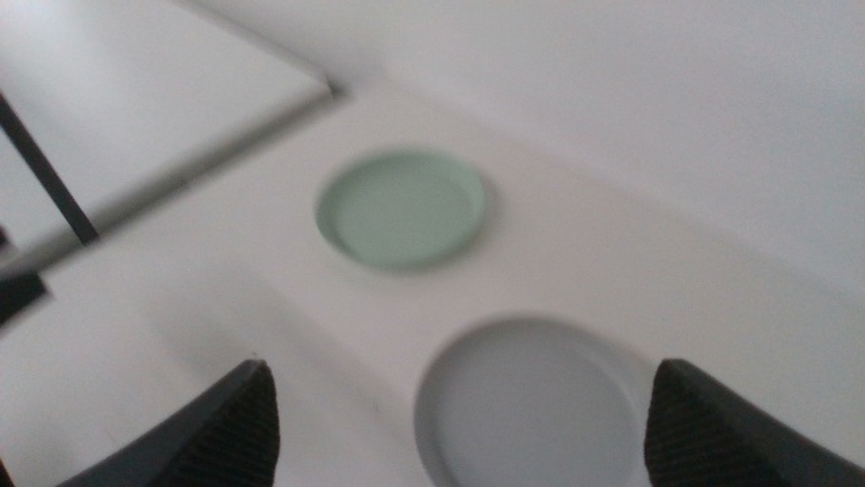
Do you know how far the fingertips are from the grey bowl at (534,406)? 0.391 metres
